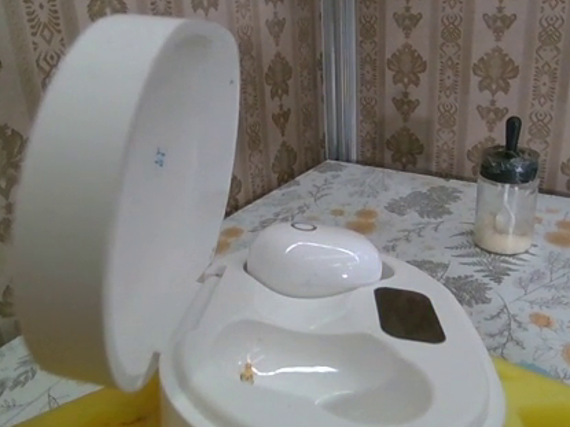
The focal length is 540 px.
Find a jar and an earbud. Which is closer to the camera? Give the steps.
Jar: at (508, 172), depth ≈ 56.3 cm
Earbud: at (301, 258), depth ≈ 7.9 cm
Comparison: 7.9 < 56.3
Answer: earbud
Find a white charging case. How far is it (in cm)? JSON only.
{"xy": [356, 398], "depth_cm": 5.7}
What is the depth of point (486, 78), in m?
0.80
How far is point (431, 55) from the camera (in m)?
0.83
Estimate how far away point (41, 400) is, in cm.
40.6
